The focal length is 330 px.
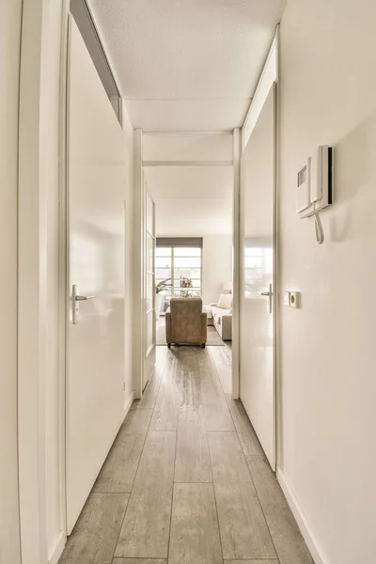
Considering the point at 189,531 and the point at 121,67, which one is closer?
the point at 189,531

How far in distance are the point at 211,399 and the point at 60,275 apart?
7.03 feet

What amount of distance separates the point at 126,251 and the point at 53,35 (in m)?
1.68

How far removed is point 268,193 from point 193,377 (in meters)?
2.41

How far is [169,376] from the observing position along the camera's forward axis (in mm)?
3787

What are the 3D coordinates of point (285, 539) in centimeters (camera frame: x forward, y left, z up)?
(138, -40, -107)

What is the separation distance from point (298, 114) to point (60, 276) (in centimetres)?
128

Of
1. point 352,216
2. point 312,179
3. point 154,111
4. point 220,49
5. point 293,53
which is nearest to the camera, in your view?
point 352,216

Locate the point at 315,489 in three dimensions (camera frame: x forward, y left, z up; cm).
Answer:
(129, -49, -80)

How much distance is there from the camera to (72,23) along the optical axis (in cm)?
141

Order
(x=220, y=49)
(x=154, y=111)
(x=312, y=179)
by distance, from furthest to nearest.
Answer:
(x=154, y=111)
(x=220, y=49)
(x=312, y=179)

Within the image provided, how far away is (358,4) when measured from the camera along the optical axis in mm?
970

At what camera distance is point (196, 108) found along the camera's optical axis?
277 cm

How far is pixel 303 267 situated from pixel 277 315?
0.46 metres

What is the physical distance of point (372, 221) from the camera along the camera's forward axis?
0.90 m

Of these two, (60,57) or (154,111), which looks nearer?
(60,57)

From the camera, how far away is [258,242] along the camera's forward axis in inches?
90.5

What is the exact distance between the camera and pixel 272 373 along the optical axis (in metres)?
1.87

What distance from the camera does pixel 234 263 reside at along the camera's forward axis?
3.14m

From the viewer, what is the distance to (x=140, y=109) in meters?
2.80

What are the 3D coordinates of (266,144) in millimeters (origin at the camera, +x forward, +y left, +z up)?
(2027, -477, 836)

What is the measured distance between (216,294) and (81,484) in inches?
324
